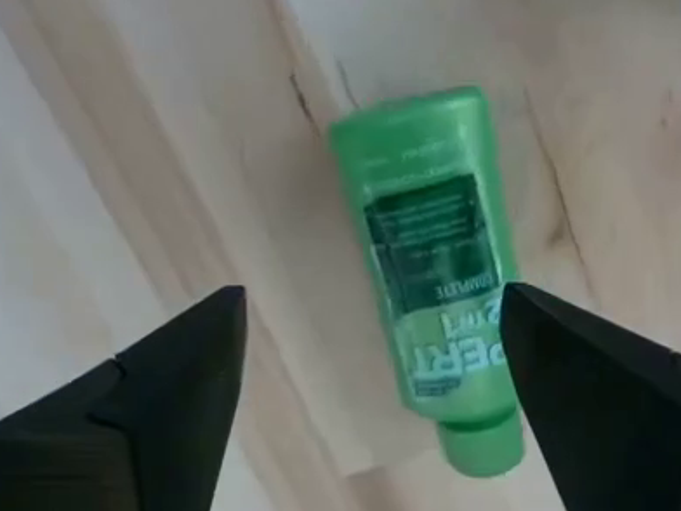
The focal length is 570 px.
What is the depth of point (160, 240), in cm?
16.0
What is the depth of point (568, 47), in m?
0.140
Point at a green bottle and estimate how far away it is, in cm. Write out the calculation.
Location: (431, 310)
Edges: (378, 301), (516, 274)
Apparent size = sqrt((516 - 378)^2 + (301 - 274)^2) = 141 px
Real size ≈ 3.3 cm
Distance = focal length * real size / apparent size = 570 * 3.3 / 141 = 13.3 cm
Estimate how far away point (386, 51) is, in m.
0.143
